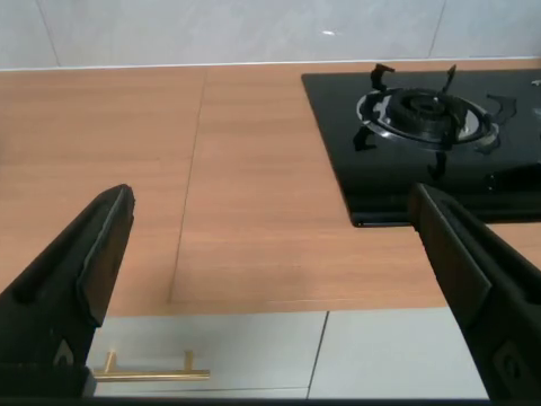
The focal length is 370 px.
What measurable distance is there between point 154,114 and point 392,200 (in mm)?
390

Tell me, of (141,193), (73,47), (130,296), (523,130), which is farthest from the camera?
(73,47)

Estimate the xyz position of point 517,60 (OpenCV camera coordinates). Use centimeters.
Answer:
(54.4, -31.6, 84.4)

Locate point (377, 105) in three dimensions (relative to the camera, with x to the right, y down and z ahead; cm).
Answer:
(17.5, -16.2, 61.9)

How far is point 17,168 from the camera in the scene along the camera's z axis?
471 millimetres

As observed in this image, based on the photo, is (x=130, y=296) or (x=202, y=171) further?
(x=202, y=171)

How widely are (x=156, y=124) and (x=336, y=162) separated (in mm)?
286

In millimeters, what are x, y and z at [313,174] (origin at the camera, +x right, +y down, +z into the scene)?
(56, -38, 489)

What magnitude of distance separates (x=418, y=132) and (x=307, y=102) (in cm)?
18.9

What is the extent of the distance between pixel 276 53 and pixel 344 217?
1.702ft

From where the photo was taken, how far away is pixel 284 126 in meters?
0.577

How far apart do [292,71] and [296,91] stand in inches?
3.72

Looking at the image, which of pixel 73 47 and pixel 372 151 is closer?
pixel 372 151

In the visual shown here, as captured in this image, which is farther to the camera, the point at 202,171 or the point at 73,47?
the point at 73,47

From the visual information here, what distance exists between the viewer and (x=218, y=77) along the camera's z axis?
2.330 feet

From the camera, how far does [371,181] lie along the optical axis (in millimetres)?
478

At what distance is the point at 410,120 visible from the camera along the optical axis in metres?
0.567

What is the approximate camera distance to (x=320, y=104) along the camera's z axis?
0.624m

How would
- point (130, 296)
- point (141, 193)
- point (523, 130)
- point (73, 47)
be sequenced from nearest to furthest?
1. point (130, 296)
2. point (141, 193)
3. point (523, 130)
4. point (73, 47)

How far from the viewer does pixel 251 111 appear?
0.611m

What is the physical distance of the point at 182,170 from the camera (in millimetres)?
485

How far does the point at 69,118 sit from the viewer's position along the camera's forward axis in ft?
1.866

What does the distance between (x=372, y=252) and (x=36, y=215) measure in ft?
1.250
